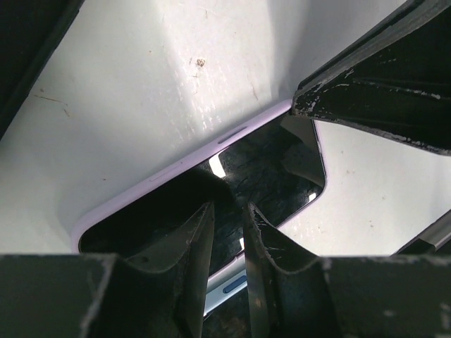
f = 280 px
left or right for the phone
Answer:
Right
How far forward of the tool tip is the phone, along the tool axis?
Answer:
29 millimeters
